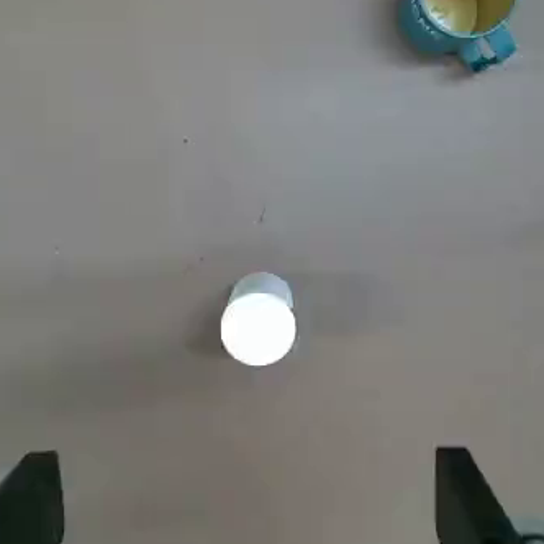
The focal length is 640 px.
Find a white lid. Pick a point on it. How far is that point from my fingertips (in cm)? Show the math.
Where the fingertips would meet: pixel (254, 452), depth ≈ 15.6 cm
White lid: pixel (259, 330), depth ≈ 48.1 cm
Forward = object depth − fingertip depth = 48.1 − 15.6 = 32.5 cm
Right of the fingertips ≈ -1.4 cm
Down from the fingertips ≈ 2.1 cm
Straight-line distance = √(forward² + right² + down²) = √(32.5² + (-1.4)² + 2.1²) = 32.6 cm
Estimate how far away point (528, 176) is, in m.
0.59
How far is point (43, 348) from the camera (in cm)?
60.4
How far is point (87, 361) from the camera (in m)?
0.60
